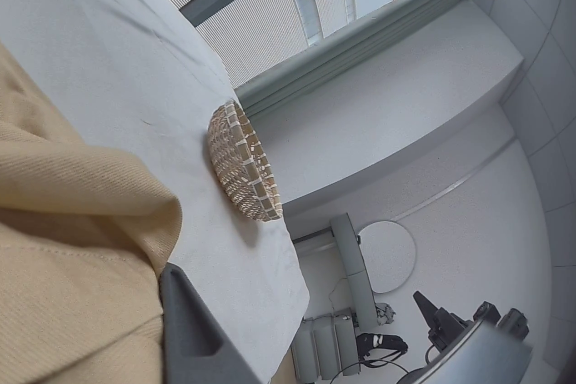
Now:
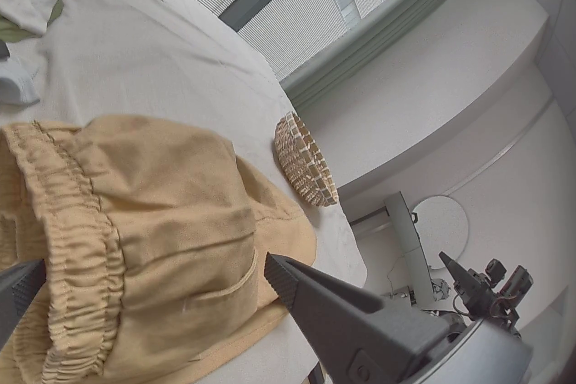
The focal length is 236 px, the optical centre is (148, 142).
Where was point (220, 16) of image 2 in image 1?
[180, 8]
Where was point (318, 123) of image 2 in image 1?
[268, 136]
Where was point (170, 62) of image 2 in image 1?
[73, 5]
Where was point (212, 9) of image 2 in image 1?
[173, 0]
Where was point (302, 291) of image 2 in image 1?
on the gripper
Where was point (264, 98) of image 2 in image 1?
[208, 91]
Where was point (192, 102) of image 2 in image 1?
[86, 53]
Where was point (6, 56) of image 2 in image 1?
out of view
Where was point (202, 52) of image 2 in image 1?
[133, 17]
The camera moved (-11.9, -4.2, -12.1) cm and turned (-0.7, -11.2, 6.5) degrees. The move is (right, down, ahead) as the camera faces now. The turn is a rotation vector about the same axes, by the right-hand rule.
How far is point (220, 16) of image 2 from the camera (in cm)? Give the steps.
Same point in image 1: (180, 8)
Lens distortion: too large to triangulate
Depth: about 136.3 cm
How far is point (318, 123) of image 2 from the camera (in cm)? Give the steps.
Same point in image 1: (268, 136)
Lens distortion: too large to triangulate
Depth: about 173.2 cm
